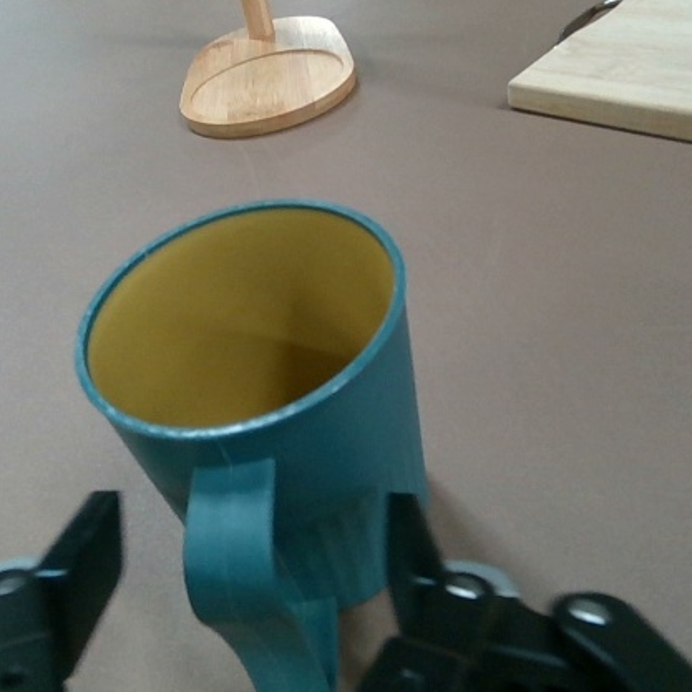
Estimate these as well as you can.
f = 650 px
What distance is the cup at pixel [246, 327] from the robot's fingertips?
2.9 inches
